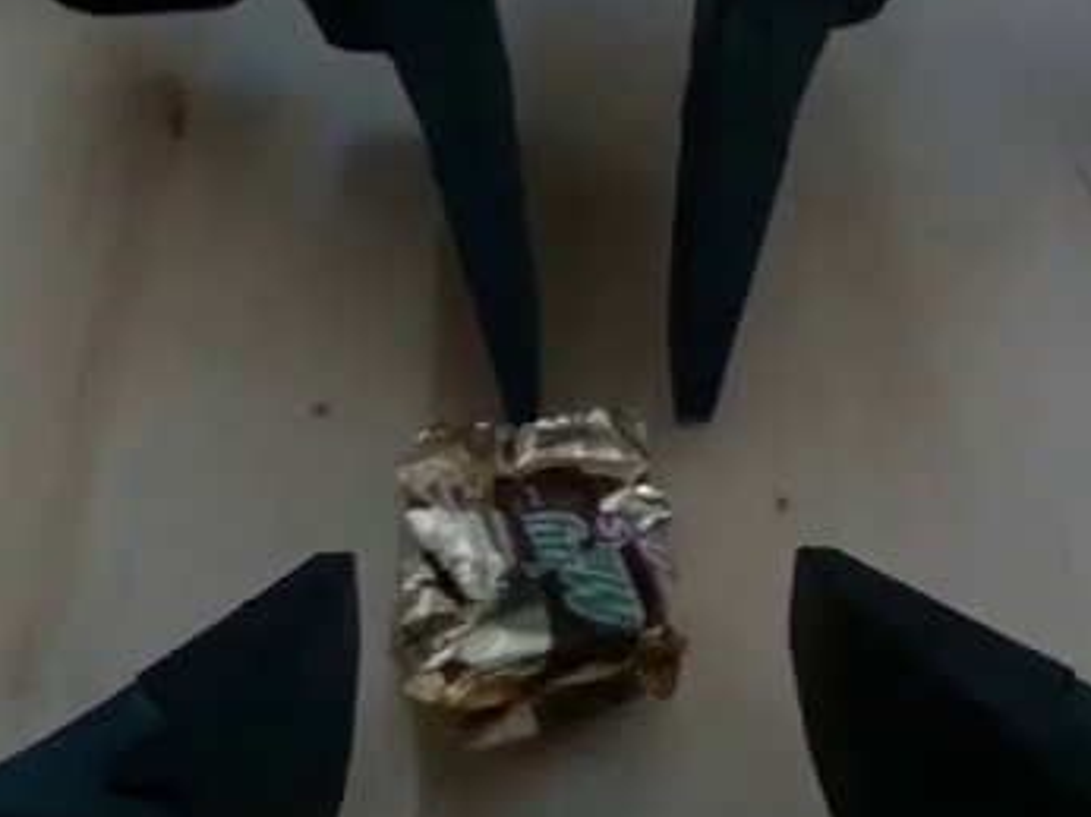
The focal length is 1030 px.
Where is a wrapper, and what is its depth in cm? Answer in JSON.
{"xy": [540, 635], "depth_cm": 10.9}
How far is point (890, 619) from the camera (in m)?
0.084
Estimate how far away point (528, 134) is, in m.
0.177
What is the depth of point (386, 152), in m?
0.174
